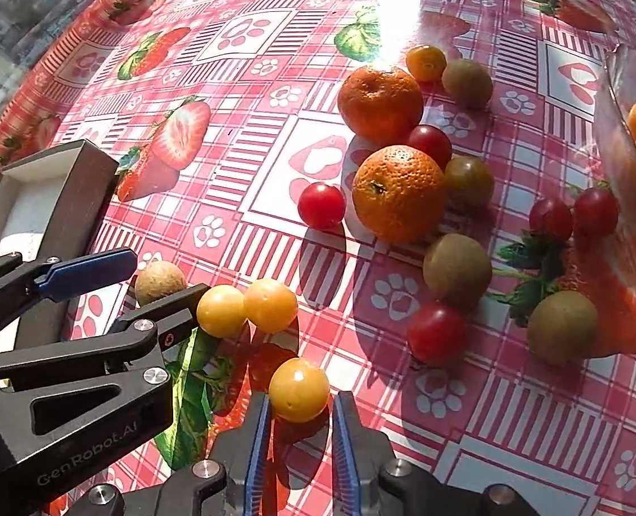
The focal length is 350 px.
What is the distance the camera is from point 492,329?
11.8 cm

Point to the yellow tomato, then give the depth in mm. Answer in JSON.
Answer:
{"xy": [299, 388], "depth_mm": 113}

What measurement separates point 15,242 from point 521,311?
1.275 ft

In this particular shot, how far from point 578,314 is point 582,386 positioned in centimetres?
3.5

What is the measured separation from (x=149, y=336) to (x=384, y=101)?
0.421 ft

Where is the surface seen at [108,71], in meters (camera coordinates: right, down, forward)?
(-0.233, -0.229, 0.309)

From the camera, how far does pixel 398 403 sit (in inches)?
4.63

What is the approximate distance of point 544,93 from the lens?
148mm

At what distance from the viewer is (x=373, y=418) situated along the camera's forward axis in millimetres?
118

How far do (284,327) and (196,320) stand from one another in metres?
0.044

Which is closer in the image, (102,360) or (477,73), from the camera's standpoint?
(102,360)

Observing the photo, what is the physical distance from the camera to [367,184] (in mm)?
122

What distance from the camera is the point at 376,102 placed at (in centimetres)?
13.6

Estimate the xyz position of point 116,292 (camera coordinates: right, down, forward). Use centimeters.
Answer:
(-11.7, 1.7, 17.8)

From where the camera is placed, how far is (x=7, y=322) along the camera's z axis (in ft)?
0.337

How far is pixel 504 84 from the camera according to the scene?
0.156m

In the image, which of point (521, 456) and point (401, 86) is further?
point (401, 86)

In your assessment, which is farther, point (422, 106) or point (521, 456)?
point (422, 106)
